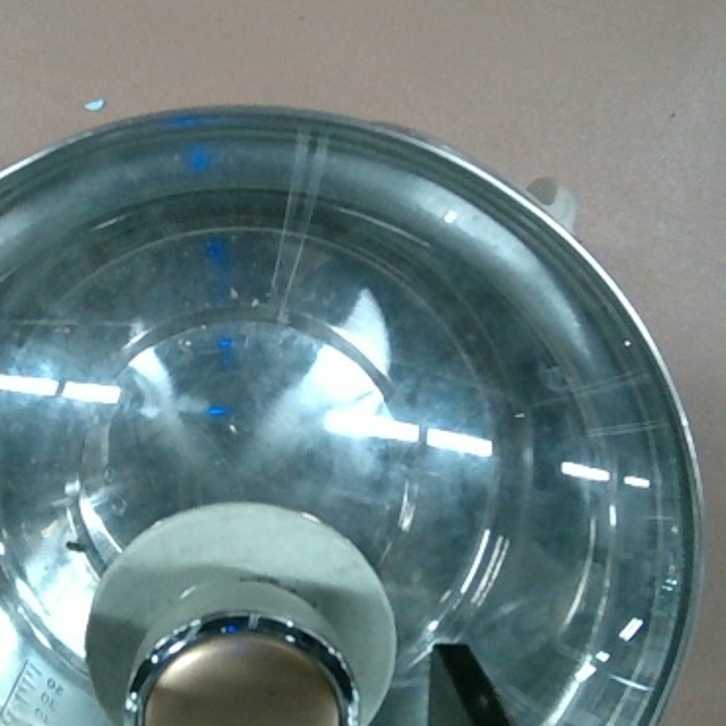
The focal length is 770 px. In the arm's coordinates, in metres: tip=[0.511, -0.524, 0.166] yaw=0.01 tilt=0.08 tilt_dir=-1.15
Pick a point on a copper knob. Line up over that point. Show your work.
Copper knob: at (244, 717)
Spot straight below the gripper: (206, 682)
Gap right in the picture ≈ 0.008 m
Gap up in the picture ≈ 0.005 m, ignoring height (the point only appears below the landing spot because of the viewpoint)
Picture right, in the arm's axes = (cos(yaw), sin(yaw)) = (cos(0.01), sin(0.01)) = (1.000, 0.010)
Picture up, in the arm's axes = (-sin(yaw), cos(yaw)) = (-0.010, 1.000)
Move = gap right × picture right + gap up × picture up = 0.008 × (1.000, 0.010) + 0.005 × (-0.010, 1.000) = (0.008, 0.005) m
Target = tip + move = (0.511, -0.524) + (0.008, 0.005) = (0.519, -0.519) m
Length of the move = √(0.008² + 0.005²) = 0.009 m
Already lined up (within 0.02 m)? 0.009 < 0.02, so yes
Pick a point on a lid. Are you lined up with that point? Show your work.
Lid: at (209, 307)
Spot straight below the gripper: (206, 682)
Gap right in the picture ≈ 0.000 m
Gap up in the picture ≈ 0.075 m
Picture right, in the arm's axes = (cos(yaw), sin(yaw)) = (cos(0.01), sin(0.01)) = (1.000, 0.010)
Picture up, in the arm's axes = (-sin(yaw), cos(yaw)) = (-0.010, 1.000)
Move = gap right × picture right + gap up × picture up = 0.000 × (1.000, 0.010) + 0.075 × (-0.010, 1.000) = (-0.001, 0.075) m
Target = tip + move = (0.511, -0.524) + (-0.001, 0.075) = (0.510, -0.449) m
Length of the move = √((-0.001)² + 0.075²) = 0.075 m
Lined up (within 0.02 m)? 0.075 ≥ 0.02, so no
